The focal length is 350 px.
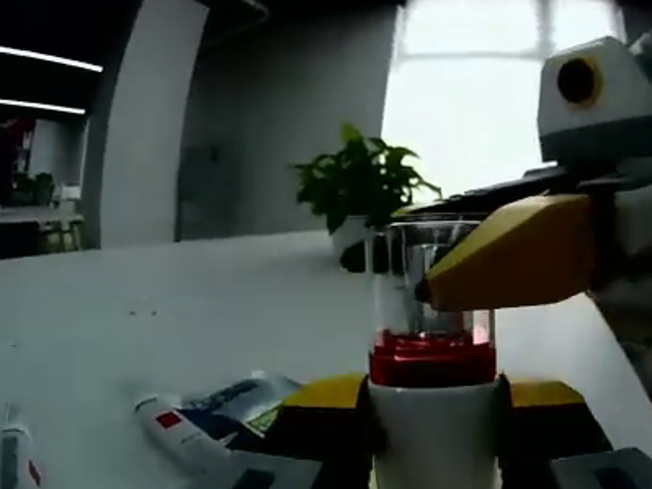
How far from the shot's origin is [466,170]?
6.826 ft

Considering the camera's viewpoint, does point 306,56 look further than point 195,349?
Yes

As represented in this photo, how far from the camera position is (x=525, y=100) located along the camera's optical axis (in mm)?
1846

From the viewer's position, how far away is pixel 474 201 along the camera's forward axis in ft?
0.526

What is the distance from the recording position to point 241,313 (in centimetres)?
49.2

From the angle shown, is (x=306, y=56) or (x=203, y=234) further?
(x=203, y=234)

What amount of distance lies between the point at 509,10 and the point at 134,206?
3.129 metres

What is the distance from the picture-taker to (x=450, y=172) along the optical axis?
2135mm

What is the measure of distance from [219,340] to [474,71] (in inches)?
91.84

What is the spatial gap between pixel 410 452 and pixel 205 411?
0.215m

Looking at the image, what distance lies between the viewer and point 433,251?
3.54 inches

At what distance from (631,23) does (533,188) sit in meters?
2.802

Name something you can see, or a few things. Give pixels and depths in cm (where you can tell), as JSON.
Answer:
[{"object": "blue-and-white pack", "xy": [239, 401], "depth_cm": 26.6}, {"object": "white table", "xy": [95, 316]}, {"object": "slim bottle", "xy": [17, 465]}, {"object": "clear cap", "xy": [402, 301]}, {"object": "white tube", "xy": [177, 426], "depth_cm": 18.9}, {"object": "plant", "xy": [357, 177], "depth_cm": 90.9}]

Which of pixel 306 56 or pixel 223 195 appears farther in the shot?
pixel 223 195

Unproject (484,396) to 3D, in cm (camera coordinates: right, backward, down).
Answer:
(4.2, -8.3, 4.4)

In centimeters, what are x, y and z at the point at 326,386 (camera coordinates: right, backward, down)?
(-0.2, -10.3, 4.4)

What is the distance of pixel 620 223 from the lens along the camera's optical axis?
0.250 ft

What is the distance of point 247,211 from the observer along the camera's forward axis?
2.948m
